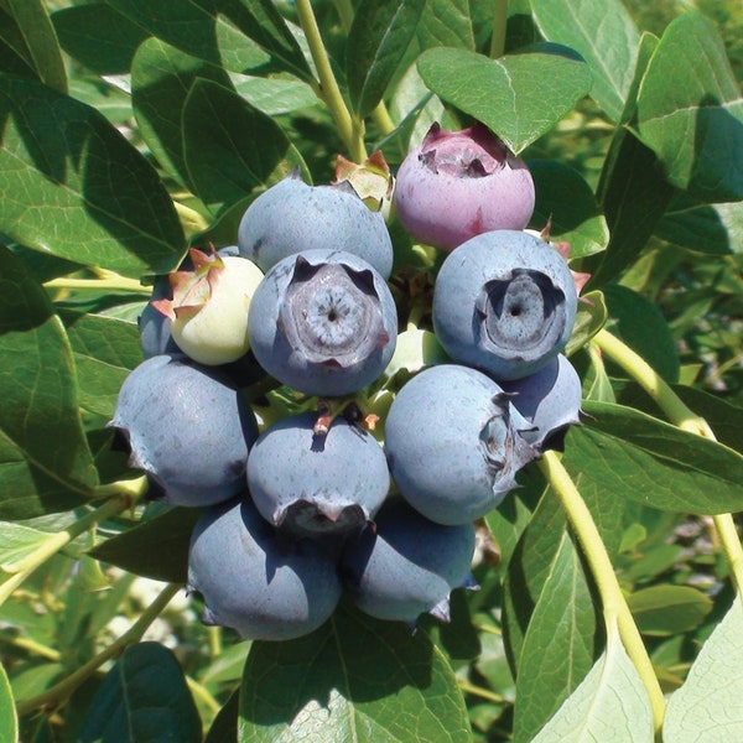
1. How long would a straight line from the pink unripe berry near column 462, row 187 to the spot at column 446, row 440 be?
[A] 3.1 centimeters
[B] 2.0 centimeters
[A]
2. In this image, which is closer: the light green stem near column 603, row 577 or the blueberry near column 455, row 443?
[A] the light green stem
[B] the blueberry
[B]
3. Compared with the blueberry cluster near column 327, row 358, is the spot at column 276, row 102 closer to the camera?
[A] No
[B] Yes
[A]
4. If I'm looking through this camera, how far away is the pink unripe berry near column 462, row 187?
[A] 27.7 centimeters
[B] 15.8 centimeters
[C] 48.5 centimeters
[B]
